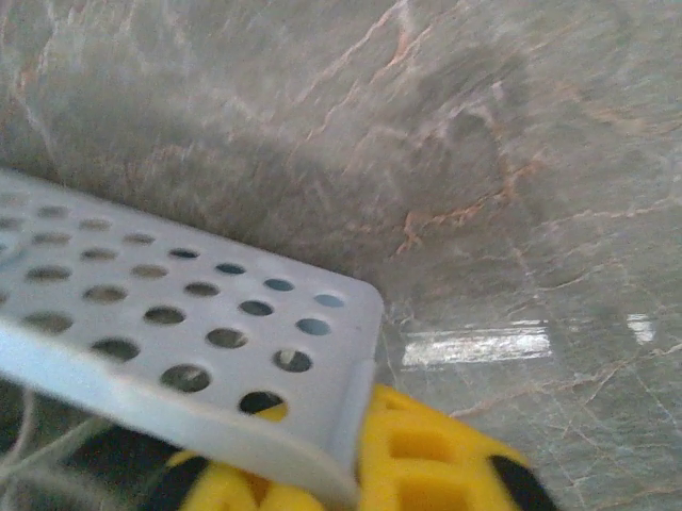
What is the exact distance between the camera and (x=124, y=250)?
10.8cm

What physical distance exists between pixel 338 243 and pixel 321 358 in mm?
53

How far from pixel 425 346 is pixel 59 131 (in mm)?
151

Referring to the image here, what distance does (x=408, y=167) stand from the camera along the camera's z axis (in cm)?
12.2

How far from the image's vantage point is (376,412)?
0.254 ft

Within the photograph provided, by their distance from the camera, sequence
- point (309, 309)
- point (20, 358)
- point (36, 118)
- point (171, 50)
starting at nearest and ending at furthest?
point (20, 358) → point (309, 309) → point (171, 50) → point (36, 118)

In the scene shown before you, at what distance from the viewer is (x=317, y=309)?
0.109 meters

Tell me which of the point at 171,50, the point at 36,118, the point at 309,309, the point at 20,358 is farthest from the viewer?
the point at 36,118

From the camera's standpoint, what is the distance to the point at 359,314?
0.369ft

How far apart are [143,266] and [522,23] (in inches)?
4.44

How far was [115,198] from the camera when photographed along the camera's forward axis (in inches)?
6.03

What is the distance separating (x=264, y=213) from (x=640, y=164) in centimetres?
10.8

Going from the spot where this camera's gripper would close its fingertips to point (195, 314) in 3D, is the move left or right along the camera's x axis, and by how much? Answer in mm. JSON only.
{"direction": "left", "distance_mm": 33}

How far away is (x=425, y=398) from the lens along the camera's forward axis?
0.146 m

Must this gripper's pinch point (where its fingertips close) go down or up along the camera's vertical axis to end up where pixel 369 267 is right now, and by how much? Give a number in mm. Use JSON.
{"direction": "up", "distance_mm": 30}

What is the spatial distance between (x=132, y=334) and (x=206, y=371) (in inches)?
0.65

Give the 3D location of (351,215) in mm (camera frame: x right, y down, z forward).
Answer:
(2, -11, 131)

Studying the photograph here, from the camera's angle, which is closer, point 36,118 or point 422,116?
point 422,116

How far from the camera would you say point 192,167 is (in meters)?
0.140

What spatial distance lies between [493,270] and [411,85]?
2.32 inches

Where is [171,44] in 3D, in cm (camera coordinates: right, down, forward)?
(-5.4, -6.5, 12.8)

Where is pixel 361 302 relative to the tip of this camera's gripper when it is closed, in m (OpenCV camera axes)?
(0.004, -0.021, 0.027)

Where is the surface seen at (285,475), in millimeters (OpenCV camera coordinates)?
(-8, 31, 58)

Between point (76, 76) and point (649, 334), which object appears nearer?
point (649, 334)

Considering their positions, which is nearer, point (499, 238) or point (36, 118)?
point (499, 238)

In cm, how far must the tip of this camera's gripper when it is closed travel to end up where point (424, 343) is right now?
5.3

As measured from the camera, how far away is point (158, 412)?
0.063m
